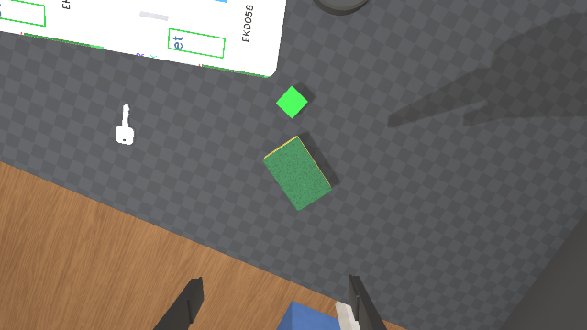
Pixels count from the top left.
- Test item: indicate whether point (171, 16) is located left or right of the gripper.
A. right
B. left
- B. left
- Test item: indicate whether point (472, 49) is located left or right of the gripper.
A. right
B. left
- A. right
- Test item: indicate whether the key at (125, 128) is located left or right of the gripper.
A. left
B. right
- A. left
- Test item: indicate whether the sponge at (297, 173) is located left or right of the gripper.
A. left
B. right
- B. right
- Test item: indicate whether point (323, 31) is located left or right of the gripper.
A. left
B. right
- B. right
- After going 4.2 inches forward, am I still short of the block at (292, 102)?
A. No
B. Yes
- B. Yes
